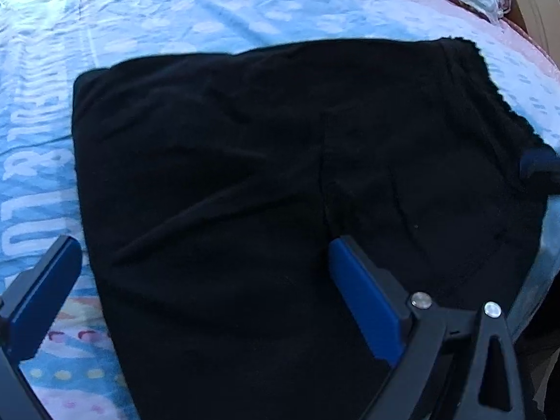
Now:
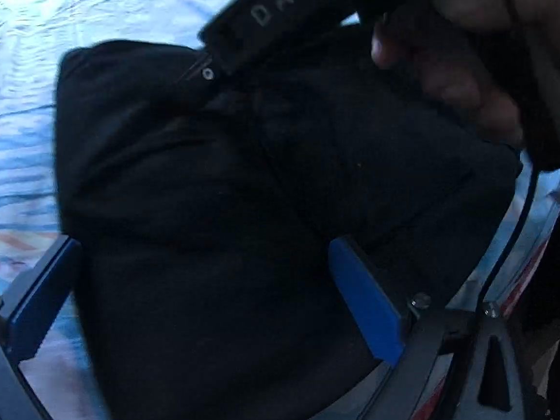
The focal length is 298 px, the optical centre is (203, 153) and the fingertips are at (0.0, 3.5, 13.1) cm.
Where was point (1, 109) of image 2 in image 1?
[11, 141]
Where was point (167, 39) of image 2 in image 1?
[192, 50]
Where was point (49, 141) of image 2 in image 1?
[70, 185]
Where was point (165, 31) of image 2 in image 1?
[187, 41]
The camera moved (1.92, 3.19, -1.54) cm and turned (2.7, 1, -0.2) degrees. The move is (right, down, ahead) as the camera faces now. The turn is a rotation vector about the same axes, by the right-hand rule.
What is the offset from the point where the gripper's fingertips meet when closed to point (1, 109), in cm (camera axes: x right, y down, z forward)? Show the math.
Same point in image 1: (11, 141)
Lens distortion: too large to triangulate
Estimated depth ≈ 18.7 cm
Right of the camera ≈ -15.4 cm
Down from the camera ≈ -3.3 cm
From the fingertips = (right, down, depth) − fingertips = (-15.4, -3.3, 18.7) − (0.0, 3.5, 13.1) = (-15.4, -6.8, 5.6) cm
Would the fingertips close on that exact spot? no
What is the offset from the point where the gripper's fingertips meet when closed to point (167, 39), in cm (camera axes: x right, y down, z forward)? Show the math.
Same point in image 1: (192, 50)
Lens distortion: too large to triangulate
Estimated depth ≈ 26.7 cm
Right of the camera ≈ -3.5 cm
Down from the camera ≈ -10.8 cm
From the fingertips = (right, down, depth) − fingertips = (-3.5, -10.8, 26.7) − (0.0, 3.5, 13.1) = (-3.5, -14.3, 13.6) cm
Would the fingertips close on that exact spot? no
